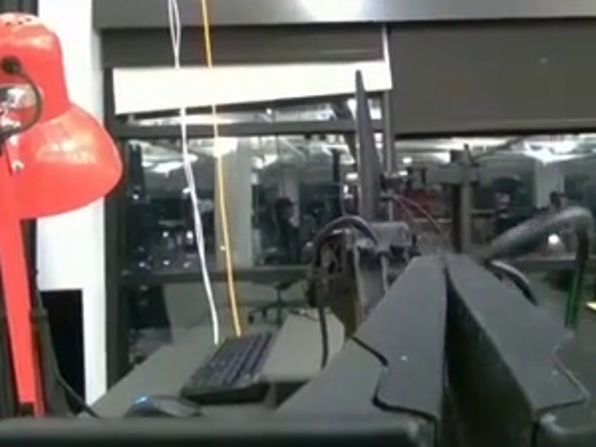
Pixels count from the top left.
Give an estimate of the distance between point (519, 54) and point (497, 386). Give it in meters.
4.24
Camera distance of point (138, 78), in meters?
4.57
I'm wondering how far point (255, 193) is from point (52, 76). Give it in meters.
3.96
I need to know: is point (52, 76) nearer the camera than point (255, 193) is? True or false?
true
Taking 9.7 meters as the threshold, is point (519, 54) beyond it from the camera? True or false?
false
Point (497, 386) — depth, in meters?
0.07
